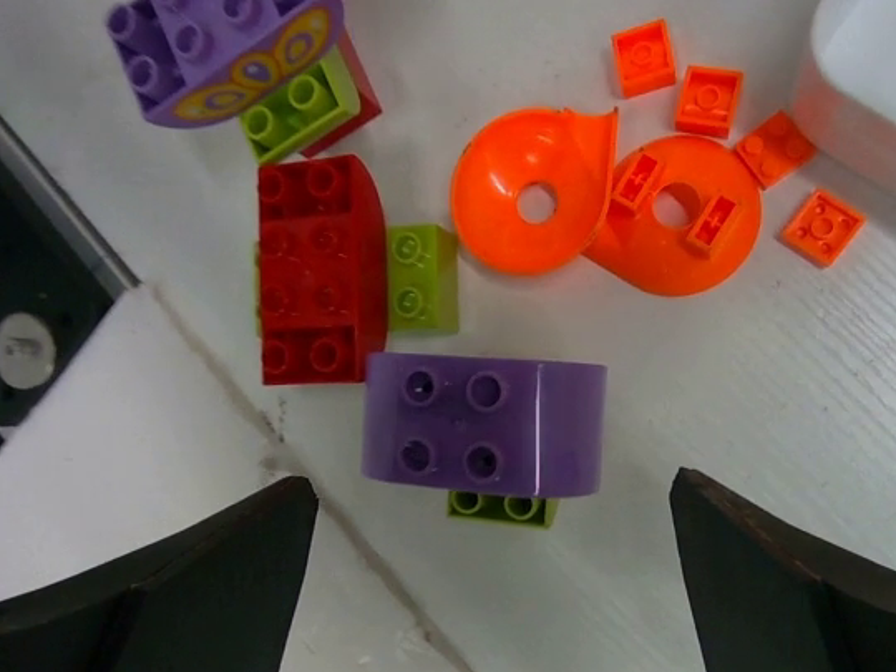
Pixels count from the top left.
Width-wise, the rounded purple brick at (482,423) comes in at 3.1 cm.
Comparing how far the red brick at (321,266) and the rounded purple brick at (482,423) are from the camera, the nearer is the rounded purple brick.
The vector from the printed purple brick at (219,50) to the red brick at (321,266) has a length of 5.9 cm.
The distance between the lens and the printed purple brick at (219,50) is 16.7 cm.
